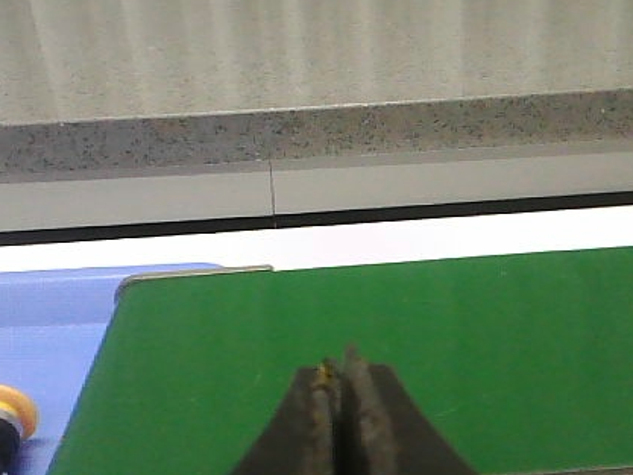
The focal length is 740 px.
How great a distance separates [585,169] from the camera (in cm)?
56.2

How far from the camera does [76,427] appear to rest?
11.37 inches

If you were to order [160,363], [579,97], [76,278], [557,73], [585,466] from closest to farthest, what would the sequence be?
[585,466] → [160,363] → [76,278] → [579,97] → [557,73]

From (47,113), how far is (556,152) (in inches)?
14.84

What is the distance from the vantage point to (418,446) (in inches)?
3.50

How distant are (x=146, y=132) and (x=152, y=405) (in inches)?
11.40

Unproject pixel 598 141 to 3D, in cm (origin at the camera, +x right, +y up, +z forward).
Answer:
(20.9, 7.1, 54.7)

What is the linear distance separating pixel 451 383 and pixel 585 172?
329 mm

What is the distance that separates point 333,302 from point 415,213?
24.8 cm

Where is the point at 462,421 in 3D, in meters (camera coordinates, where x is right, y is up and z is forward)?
(0.054, -0.067, 0.272)

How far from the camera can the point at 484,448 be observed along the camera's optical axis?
258mm

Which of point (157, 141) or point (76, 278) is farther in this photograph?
point (157, 141)

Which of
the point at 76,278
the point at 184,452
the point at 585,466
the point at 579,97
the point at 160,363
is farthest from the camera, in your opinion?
the point at 579,97

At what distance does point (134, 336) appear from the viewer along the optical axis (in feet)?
1.11

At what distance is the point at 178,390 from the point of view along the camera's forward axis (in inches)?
11.86

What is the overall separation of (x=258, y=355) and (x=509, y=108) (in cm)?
30.4

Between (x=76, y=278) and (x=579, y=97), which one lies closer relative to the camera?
(x=76, y=278)

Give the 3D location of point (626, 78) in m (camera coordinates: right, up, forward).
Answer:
(0.226, 0.116, 0.541)

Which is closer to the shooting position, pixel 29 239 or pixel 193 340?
pixel 193 340

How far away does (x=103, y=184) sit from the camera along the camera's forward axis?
0.56 meters

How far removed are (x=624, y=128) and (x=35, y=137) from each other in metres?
0.43

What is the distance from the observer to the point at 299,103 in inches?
21.32

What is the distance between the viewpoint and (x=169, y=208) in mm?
577
